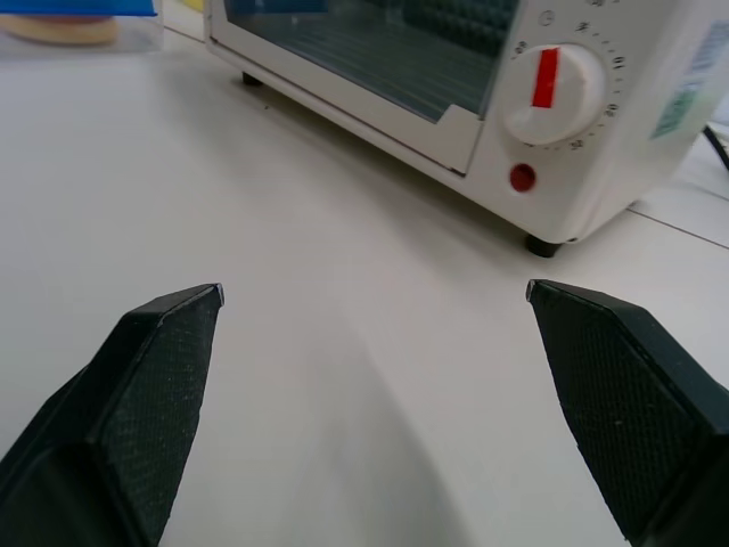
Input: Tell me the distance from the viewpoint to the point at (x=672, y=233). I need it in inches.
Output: From the lens, the point at (x=672, y=233) is about 11.0 inches away.
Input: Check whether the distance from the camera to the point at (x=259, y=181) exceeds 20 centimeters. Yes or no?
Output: Yes
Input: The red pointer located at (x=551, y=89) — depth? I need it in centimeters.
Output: The z-distance from the camera to the red pointer located at (x=551, y=89) is 17.7 centimeters.
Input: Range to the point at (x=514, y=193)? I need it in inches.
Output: From the viewpoint of this photo, the point at (x=514, y=193) is 8.3 inches away.
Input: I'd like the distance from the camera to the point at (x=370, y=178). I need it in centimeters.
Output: The estimated depth of the point at (x=370, y=178) from the camera is 28.4 centimeters.
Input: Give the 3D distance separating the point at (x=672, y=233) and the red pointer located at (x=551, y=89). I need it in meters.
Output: Measured point to point, the point at (x=672, y=233) and the red pointer located at (x=551, y=89) are 0.167 meters apart.
